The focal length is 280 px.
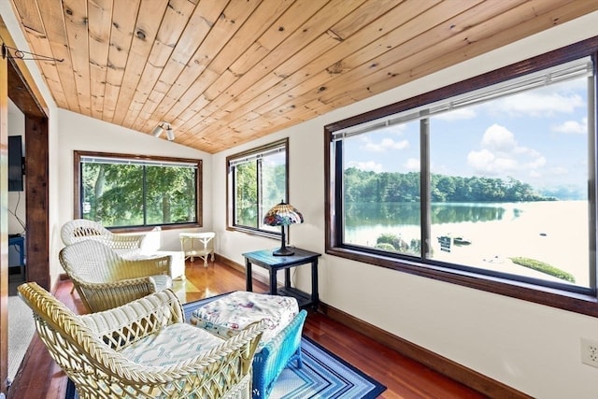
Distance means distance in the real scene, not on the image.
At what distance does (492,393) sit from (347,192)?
1.80 meters

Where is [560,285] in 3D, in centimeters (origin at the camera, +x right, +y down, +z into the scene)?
(139, 46, 151)

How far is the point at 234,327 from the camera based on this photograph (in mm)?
1747

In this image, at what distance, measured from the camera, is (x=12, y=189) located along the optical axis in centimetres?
296

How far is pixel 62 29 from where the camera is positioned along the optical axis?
197 cm

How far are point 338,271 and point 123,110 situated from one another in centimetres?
340

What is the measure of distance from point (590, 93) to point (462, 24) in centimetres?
72

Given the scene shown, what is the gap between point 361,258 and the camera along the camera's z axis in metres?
2.49

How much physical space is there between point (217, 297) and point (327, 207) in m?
1.72

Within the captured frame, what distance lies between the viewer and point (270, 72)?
7.09ft

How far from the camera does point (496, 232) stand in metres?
1.81

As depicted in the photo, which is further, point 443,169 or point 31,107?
point 31,107

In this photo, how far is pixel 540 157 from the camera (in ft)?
5.29

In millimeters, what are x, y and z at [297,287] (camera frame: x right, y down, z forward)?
(-16, 997, 3229)

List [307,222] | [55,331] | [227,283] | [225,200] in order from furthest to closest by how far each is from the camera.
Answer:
[225,200], [227,283], [307,222], [55,331]

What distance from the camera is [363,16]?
1479mm

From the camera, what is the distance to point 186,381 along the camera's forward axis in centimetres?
103

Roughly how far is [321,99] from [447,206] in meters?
1.36

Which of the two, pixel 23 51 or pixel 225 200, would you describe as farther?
pixel 225 200

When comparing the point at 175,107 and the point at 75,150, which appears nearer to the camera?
the point at 175,107

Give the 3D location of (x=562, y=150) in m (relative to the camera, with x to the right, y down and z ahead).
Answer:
(1.43, -0.26, 1.54)

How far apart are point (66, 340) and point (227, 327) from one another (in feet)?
2.94

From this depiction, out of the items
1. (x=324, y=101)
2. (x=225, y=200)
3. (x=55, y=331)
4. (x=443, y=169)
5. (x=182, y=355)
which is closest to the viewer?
(x=55, y=331)
